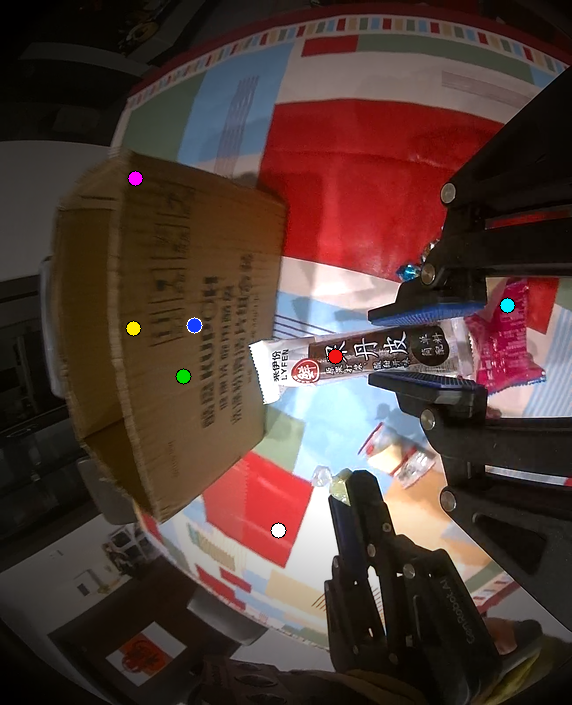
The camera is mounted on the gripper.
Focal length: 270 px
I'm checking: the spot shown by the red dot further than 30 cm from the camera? no
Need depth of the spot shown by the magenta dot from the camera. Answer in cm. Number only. 8.3
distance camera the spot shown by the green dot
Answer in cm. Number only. 14.7
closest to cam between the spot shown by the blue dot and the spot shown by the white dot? spot shown by the blue dot
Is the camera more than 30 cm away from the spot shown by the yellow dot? no
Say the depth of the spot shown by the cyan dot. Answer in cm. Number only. 14.0
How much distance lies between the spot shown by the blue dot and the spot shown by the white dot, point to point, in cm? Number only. 32.5
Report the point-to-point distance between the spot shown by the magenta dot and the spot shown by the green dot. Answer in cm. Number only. 11.0
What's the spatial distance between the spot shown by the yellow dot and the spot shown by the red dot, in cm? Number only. 9.5
